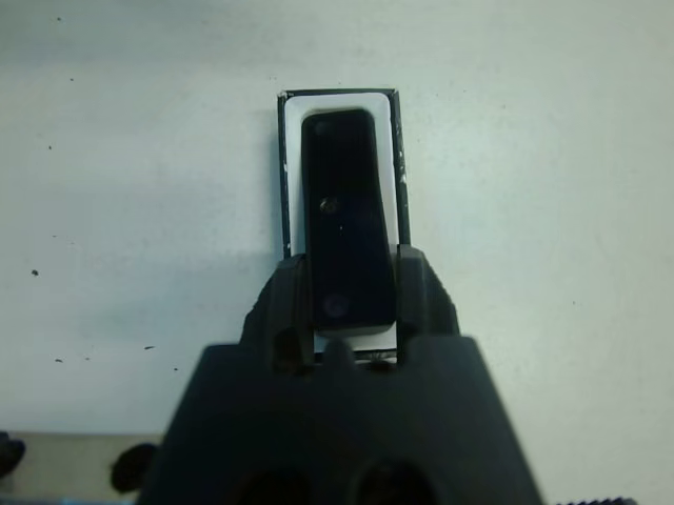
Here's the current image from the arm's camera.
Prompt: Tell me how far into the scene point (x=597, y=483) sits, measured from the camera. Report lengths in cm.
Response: Point (x=597, y=483) sits about 14.3 cm away.

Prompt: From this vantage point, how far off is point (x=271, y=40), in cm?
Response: Around 15.3 cm.

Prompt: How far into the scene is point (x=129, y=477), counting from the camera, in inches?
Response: Approximately 5.1 in.

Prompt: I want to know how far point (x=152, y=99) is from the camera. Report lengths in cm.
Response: The depth is 14.7 cm.

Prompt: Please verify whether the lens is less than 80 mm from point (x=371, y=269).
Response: No

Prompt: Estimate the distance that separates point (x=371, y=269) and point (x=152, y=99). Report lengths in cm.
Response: Looks like 13.5 cm.

